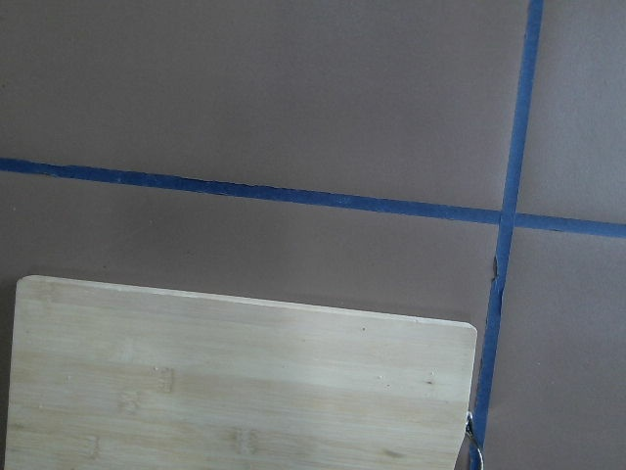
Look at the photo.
Tell me the distance between the camera and point column 369, row 448. In cm, please.
Answer: 33.2 centimetres
How far away does point column 476, row 388 sit from the point where this was shot? In cm, please.
Answer: 34.4 centimetres
Camera-to-point column 242, row 69 range? In cm, please.
Answer: 33.5 centimetres
What's the depth of point column 12, row 450 in this frame? In cm, please.
Answer: 33.2 centimetres
Give me the depth of point column 452, row 92. In cm, please.
Answer: 33.4 centimetres
Depth reading at point column 579, row 426? In cm, please.
Answer: 34.5 centimetres
I want to know how far point column 200, row 431 is from the camera. In cm, please.
Answer: 33.1 centimetres
